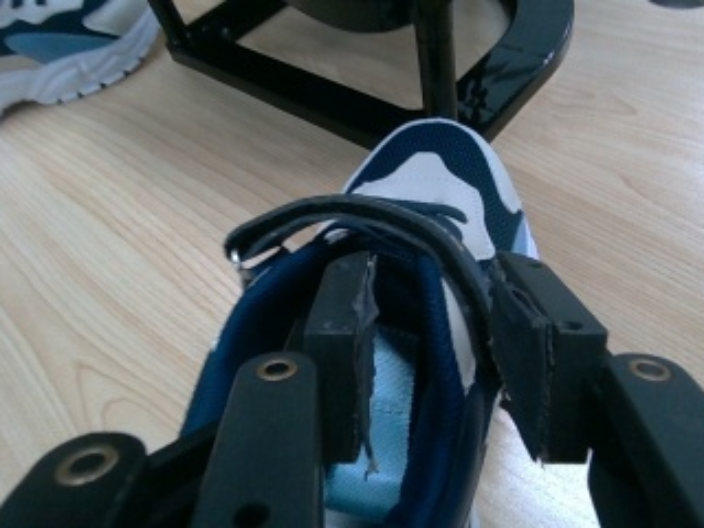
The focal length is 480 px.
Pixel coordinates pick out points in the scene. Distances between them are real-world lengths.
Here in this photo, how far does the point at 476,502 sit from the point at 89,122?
1.151ft

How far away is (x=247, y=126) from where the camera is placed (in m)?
0.314

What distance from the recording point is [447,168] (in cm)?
18.4

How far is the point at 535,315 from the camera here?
76 millimetres

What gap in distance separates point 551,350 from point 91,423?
8.35 inches

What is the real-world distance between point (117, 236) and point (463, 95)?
212mm

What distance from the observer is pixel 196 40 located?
0.366 metres

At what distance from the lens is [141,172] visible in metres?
0.310

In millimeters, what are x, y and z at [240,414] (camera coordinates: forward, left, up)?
(62, 14, -19)

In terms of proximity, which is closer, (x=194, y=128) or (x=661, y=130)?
(x=661, y=130)

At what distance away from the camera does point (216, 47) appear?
356 millimetres

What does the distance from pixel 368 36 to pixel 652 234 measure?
24.0 centimetres

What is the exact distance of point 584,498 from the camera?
0.157 meters

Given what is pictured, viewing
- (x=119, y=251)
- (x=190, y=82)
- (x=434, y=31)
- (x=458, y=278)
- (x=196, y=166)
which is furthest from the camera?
(x=190, y=82)

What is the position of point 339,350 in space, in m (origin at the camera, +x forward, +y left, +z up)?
(0.073, 0.002, -0.013)

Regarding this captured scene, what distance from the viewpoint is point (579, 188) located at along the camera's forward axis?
0.230 m

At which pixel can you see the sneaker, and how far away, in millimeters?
[445, 166], 184 millimeters

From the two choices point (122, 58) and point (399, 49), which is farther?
point (122, 58)
